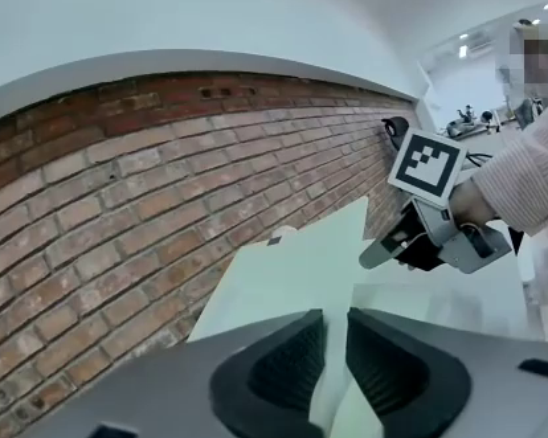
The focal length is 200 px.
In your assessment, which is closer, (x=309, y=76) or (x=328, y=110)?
(x=309, y=76)

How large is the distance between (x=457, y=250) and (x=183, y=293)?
0.560m

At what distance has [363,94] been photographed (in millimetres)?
1264

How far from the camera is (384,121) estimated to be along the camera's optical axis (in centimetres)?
121.0

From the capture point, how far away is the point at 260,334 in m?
0.085

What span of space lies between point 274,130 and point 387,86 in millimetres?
1314

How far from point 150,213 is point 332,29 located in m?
1.366

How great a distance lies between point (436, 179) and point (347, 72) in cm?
109.7

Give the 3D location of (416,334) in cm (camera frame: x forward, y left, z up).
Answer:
(6.1, -5.4, -4.8)

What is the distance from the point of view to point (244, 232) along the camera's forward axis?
610 millimetres

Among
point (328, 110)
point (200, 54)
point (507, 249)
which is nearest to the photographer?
point (507, 249)

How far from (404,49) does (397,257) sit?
11.159ft

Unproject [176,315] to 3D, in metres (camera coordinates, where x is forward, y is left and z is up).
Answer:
(0.474, 0.247, -0.235)

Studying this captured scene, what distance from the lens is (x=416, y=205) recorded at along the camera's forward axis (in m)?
0.162

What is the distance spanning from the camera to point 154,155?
50.5 cm

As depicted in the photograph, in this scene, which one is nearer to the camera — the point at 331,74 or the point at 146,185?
the point at 146,185

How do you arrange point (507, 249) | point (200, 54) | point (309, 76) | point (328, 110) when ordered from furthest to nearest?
point (328, 110), point (309, 76), point (200, 54), point (507, 249)

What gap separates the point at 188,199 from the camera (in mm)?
541

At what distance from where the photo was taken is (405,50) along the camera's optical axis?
1.880 metres

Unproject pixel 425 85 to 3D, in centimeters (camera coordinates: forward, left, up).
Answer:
(197.8, -209.3, 198.4)

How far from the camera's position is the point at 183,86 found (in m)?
0.560

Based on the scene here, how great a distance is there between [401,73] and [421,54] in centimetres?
81.8

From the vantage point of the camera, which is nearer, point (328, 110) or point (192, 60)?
point (192, 60)
